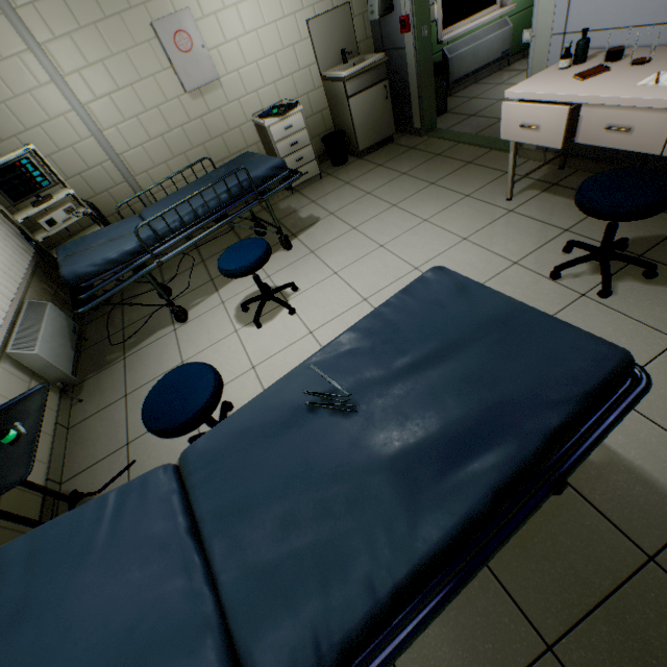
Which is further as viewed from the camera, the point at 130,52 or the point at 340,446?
the point at 130,52

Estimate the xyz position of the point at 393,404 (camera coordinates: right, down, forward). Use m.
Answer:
(0.18, 0.22, 1.03)

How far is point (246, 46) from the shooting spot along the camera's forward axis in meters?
3.78

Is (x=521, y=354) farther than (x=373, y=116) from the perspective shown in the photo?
No

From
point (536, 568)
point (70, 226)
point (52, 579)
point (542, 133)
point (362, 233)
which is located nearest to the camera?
point (52, 579)

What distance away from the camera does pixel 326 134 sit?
4.56 m

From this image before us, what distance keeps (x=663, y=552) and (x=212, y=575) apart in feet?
5.19

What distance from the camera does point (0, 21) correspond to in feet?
9.58

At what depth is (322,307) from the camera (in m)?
2.71

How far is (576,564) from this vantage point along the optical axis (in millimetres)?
1273

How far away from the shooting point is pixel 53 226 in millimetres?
3295

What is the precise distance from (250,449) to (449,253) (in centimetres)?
228

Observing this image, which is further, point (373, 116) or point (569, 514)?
point (373, 116)

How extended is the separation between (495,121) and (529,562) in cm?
469

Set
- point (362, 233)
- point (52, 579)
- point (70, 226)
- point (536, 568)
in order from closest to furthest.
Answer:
point (52, 579) < point (536, 568) < point (362, 233) < point (70, 226)

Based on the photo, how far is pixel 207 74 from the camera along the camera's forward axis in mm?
3605

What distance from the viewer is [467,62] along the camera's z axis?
4.93 m

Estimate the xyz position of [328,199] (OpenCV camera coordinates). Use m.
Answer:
(-0.06, -1.61, 4.02)

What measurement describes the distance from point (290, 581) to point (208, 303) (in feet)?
9.26

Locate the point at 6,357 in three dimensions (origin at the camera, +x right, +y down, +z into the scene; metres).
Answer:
(-2.42, 0.18, 2.47)

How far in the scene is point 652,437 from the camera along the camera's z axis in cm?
148

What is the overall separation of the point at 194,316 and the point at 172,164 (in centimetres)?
220

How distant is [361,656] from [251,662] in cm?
24
